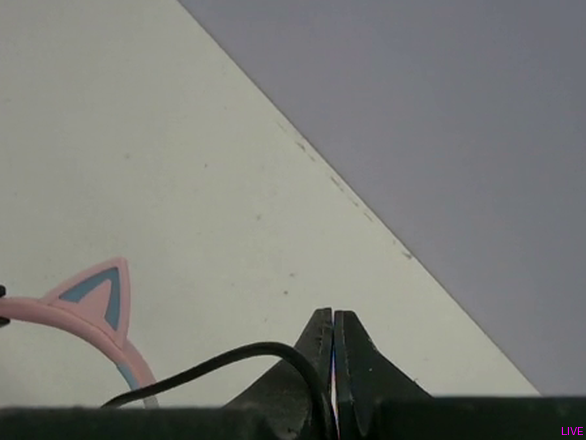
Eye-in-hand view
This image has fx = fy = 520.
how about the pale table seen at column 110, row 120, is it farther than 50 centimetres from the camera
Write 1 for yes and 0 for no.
1
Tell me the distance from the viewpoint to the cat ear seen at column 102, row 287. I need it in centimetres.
30.5
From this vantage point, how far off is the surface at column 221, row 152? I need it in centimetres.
72.2
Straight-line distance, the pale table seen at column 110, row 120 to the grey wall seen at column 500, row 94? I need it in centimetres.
47.7
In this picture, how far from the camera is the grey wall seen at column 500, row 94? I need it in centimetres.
56.5
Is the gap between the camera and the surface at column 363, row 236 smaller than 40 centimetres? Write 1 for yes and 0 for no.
0
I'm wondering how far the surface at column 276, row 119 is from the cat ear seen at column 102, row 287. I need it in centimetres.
52.9
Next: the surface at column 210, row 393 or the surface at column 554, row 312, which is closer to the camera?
surface at column 210, row 393
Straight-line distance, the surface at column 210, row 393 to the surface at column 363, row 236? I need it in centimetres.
31.8
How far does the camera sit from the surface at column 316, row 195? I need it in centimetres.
75.7
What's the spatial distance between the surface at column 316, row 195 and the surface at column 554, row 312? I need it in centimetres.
37.1
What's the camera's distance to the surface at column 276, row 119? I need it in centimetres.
79.1
